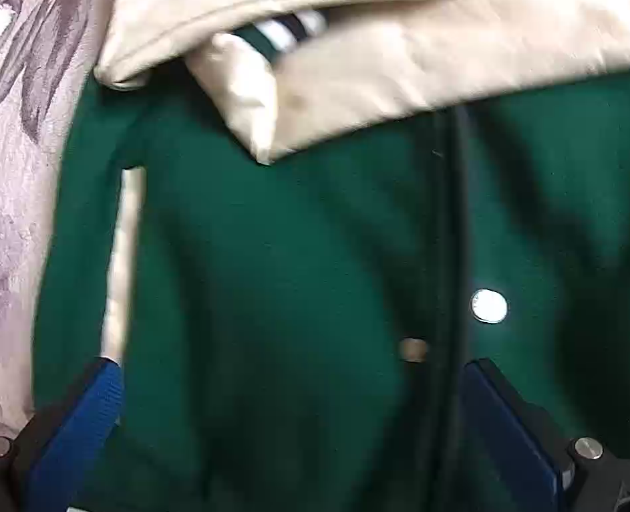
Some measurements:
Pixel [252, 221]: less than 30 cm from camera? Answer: yes
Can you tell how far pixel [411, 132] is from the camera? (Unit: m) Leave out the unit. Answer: 0.189
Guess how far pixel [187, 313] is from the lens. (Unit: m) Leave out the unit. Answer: 0.206
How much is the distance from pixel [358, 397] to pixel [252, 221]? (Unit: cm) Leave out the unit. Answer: 9.9
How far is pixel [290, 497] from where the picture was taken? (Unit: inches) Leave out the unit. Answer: 6.7
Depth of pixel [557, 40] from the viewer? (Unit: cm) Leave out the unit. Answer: 16.3
